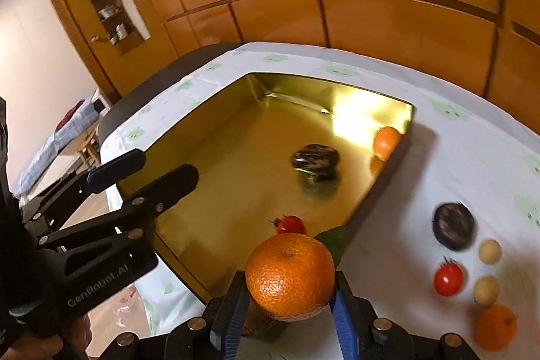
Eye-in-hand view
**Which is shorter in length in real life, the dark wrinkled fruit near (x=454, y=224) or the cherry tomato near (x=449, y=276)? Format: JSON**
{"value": "cherry tomato"}

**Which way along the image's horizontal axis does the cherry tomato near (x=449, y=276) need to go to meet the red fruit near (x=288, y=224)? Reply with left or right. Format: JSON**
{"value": "left"}

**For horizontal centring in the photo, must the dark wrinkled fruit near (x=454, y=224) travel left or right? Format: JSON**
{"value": "left"}

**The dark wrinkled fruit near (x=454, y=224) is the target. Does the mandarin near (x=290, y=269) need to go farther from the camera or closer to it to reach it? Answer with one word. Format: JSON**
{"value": "farther"}

